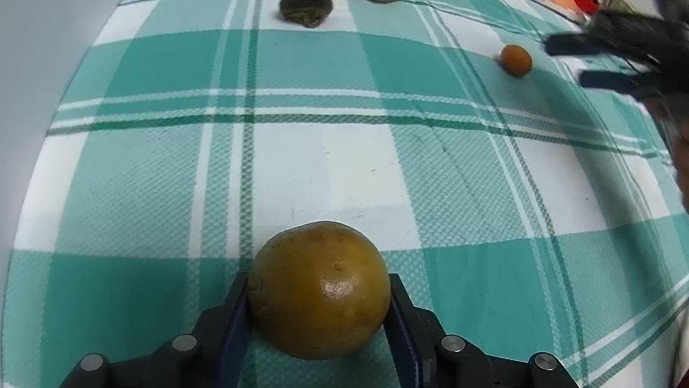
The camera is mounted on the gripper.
Which way does the dark brown wrinkled fruit at column 307, row 7 need to move relative to the camera to reach the brownish-yellow round fruit at column 319, row 285, farther or closer?
closer
To land on the dark brown wrinkled fruit at column 307, row 7, should the brownish-yellow round fruit at column 319, row 285 move up or down on screen?
up
Quick one: the brownish-yellow round fruit at column 319, row 285 wider than 81 mm? Answer yes or no.
no
